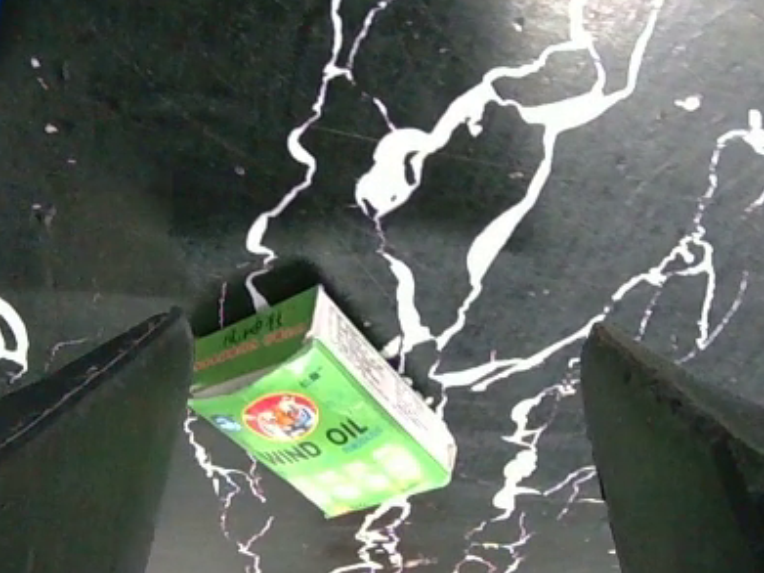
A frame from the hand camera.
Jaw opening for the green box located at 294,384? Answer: 1.3 in
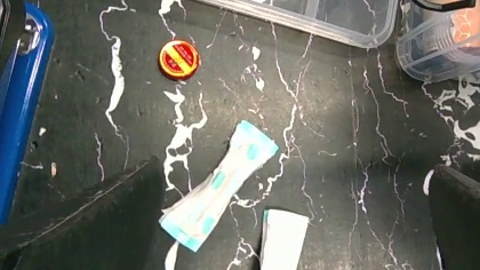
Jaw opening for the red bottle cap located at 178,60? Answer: 1.0 in
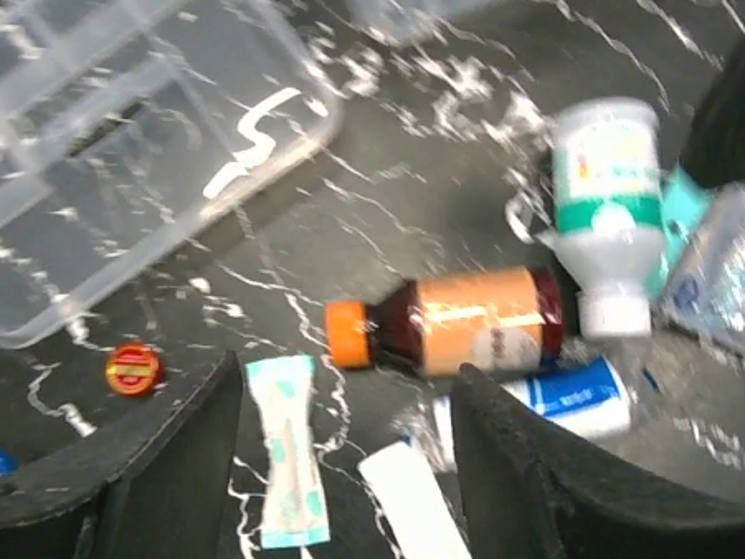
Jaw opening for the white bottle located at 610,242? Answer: 1.7 in
